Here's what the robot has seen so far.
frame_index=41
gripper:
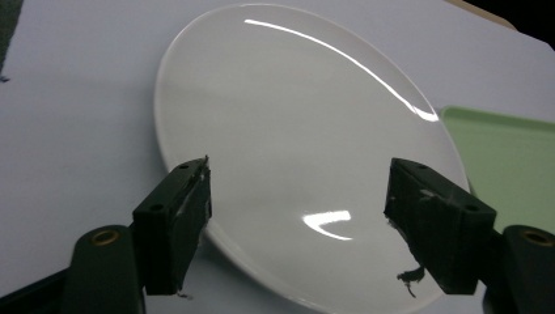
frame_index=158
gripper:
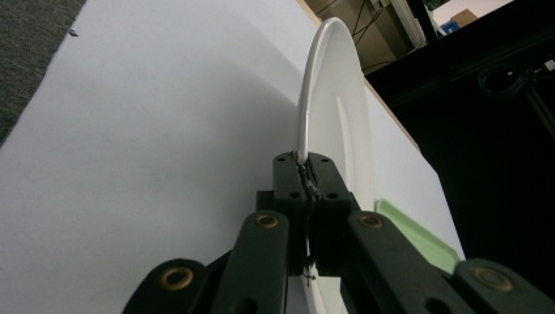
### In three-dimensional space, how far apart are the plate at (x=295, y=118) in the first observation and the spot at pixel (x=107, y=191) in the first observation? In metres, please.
about 0.112 metres

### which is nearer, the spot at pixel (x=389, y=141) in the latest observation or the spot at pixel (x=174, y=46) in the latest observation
the spot at pixel (x=174, y=46) in the latest observation

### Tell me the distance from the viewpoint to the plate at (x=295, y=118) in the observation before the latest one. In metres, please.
about 0.184 metres

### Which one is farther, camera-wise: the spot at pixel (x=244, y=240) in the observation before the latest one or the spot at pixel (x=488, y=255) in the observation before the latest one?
the spot at pixel (x=244, y=240) in the observation before the latest one

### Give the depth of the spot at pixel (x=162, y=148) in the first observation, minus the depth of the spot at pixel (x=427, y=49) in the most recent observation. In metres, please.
-1.029 metres

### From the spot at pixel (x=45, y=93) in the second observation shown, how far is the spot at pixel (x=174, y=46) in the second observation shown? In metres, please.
about 0.078 metres

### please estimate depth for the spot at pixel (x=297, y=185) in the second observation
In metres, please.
about 0.093 metres

